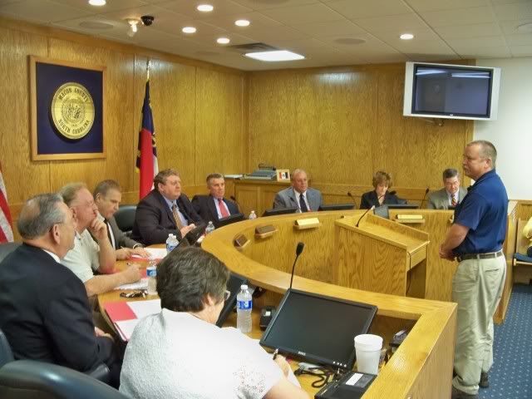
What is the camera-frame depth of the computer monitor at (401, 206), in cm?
497.3
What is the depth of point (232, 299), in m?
2.27
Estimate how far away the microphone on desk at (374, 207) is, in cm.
453.5
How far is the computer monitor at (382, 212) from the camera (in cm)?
458.8
